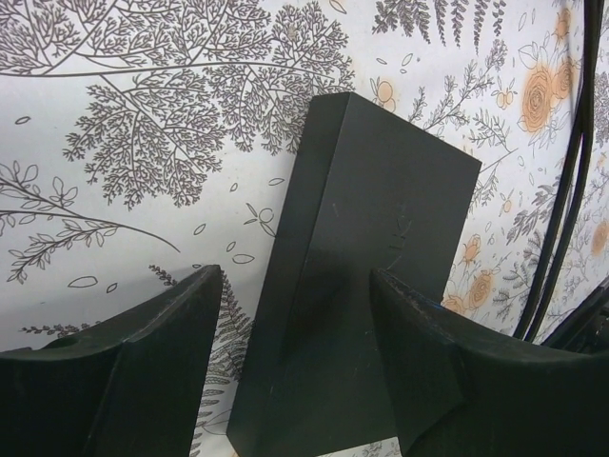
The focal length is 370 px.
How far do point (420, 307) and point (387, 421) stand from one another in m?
0.130

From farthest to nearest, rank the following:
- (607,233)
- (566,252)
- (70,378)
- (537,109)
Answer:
(607,233)
(566,252)
(537,109)
(70,378)

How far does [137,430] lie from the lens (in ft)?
0.248

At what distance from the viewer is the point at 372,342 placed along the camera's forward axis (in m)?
0.177

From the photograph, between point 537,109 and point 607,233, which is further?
point 607,233

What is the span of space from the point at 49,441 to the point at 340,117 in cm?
12.7

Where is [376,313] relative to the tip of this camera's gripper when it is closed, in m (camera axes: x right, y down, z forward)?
(0.030, 0.012, -0.013)

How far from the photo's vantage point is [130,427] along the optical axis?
0.238 ft

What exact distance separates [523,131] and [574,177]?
0.345ft

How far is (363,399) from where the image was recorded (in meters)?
0.182

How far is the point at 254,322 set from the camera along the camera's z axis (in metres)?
0.167

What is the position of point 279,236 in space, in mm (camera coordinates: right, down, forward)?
(-8, 2, 162)

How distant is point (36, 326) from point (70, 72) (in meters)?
0.081

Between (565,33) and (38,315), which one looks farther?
(565,33)

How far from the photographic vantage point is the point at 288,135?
15.8 centimetres

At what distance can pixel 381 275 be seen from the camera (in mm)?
134

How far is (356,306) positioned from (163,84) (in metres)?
0.117

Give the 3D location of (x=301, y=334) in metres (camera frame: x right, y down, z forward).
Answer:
(0.002, 0.042, 0.151)

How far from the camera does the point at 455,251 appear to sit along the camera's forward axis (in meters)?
0.201

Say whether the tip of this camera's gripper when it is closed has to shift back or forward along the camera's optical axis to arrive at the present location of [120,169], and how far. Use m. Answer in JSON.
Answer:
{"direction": "back", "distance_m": 0.024}

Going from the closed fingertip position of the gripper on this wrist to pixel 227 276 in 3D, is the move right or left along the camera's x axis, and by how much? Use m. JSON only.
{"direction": "left", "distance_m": 0.028}

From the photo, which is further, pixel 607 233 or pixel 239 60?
pixel 607 233

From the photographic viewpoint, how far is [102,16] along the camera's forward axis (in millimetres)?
113

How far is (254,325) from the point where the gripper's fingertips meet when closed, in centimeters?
3.4

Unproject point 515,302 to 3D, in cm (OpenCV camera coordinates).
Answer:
(18.3, 5.9, 31.1)

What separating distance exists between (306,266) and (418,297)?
0.162 feet

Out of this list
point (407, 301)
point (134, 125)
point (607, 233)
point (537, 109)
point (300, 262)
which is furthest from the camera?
point (607, 233)
